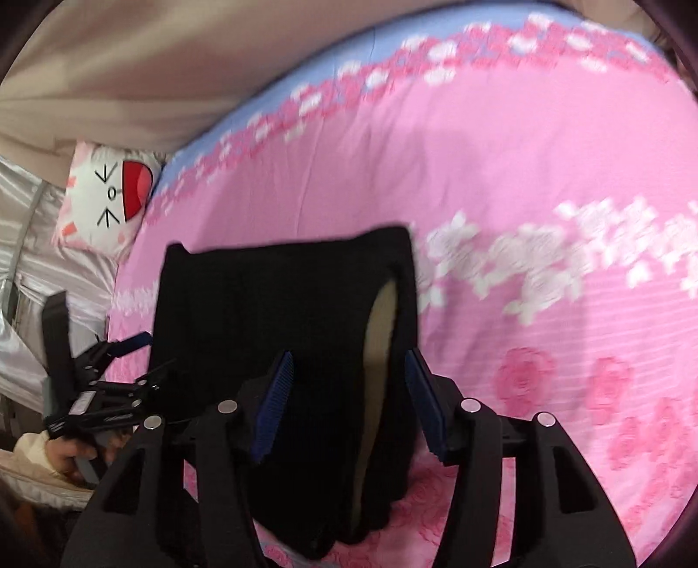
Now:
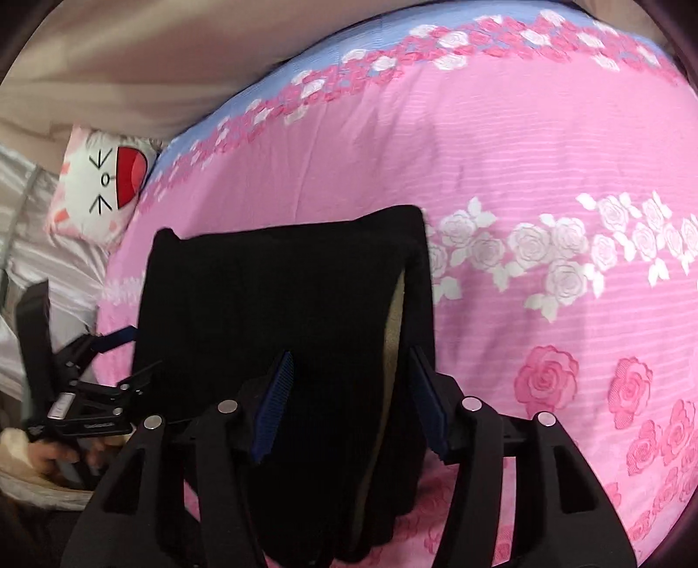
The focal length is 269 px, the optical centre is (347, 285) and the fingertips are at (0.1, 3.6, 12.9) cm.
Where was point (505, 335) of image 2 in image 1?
[486, 338]
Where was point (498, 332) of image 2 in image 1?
[479, 336]
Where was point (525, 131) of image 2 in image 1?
[510, 143]
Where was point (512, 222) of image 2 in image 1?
[494, 233]
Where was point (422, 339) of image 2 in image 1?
[410, 343]
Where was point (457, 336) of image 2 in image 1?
[441, 339]
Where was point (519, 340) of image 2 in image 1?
[499, 342]
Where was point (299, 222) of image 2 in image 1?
[301, 237]
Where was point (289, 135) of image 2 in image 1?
[289, 151]
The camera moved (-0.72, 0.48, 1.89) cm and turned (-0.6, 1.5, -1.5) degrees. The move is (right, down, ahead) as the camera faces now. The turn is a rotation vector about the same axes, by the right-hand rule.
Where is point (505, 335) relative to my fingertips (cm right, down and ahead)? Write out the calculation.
In image 1: (486, 338)
Lens distortion: too large to triangulate
Depth ≈ 12.1 cm
Right of the camera ≈ 8.2 cm
Down from the camera ≈ 2.6 cm
From the fingertips = (right, down, depth) − fingertips = (8.2, 2.6, 12.1) − (0.1, 3.6, 12.9) = (8.1, -1.0, -0.8) cm
Between the fingers? no
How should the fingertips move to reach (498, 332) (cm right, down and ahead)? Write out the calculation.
In image 1: (479, 336)
Lens distortion: too large to triangulate
Depth ≈ 12.4 cm
Right of the camera ≈ 7.9 cm
Down from the camera ≈ 2.5 cm
From the fingertips = (right, down, depth) − fingertips = (7.9, 2.5, 12.4) − (0.1, 3.6, 12.9) = (7.8, -1.1, -0.5) cm
Between the fingers? no
